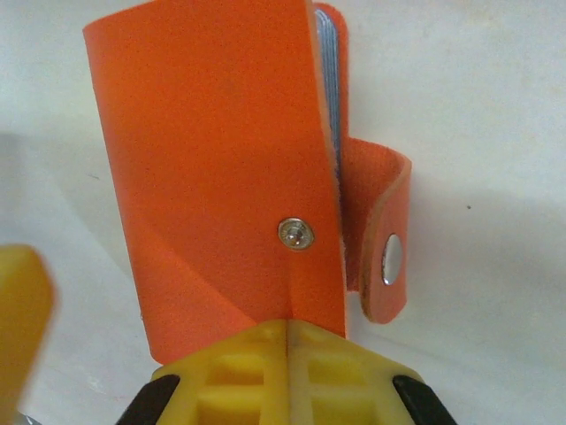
the spot at pixel (244, 409)/the spot at pixel (113, 307) farther from lens ... the spot at pixel (113, 307)
z offset the spot at pixel (199, 347) from the spot at pixel (324, 130) ... 4cm
measured depth of the holder at pixel (212, 159) ... 8cm
distance camera to the snap strap at pixel (387, 257) ... 7cm
camera depth of the spot at pixel (444, 247) ... 8cm
the spot at pixel (272, 238) distance from lens ... 8cm
camera-to-spot at pixel (454, 312) distance ... 9cm
